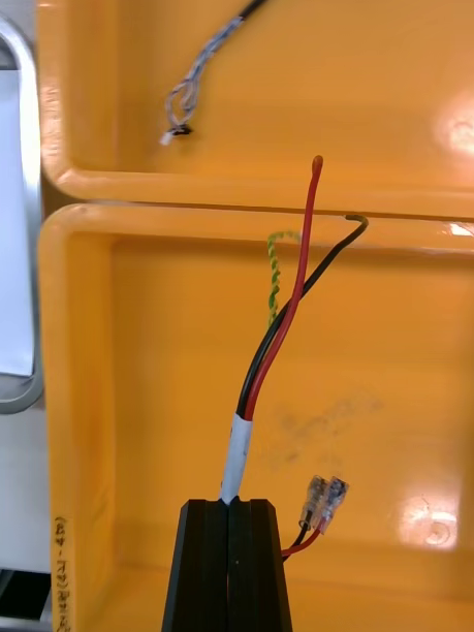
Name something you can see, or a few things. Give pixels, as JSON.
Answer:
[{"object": "red-black cable", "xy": [275, 345]}]

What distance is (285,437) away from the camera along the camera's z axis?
307 mm

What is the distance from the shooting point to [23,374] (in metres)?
0.30

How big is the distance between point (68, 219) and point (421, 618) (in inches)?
14.99

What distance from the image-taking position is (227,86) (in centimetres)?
26.2

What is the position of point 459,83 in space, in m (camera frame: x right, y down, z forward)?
(0.140, -0.147, 0.256)

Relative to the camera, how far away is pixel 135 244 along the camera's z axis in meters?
0.28

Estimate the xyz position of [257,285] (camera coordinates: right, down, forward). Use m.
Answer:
(0.014, -0.021, 0.286)

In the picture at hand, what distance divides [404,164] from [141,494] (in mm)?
309

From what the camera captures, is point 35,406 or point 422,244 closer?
point 422,244

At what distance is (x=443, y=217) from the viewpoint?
0.693 ft

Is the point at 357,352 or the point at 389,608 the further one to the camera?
the point at 389,608

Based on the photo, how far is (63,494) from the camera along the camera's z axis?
253 mm

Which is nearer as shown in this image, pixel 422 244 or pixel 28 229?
pixel 422 244

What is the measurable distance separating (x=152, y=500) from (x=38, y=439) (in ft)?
0.34

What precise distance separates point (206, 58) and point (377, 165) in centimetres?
13.1

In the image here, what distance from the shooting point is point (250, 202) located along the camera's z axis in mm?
214

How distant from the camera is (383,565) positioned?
0.33 metres
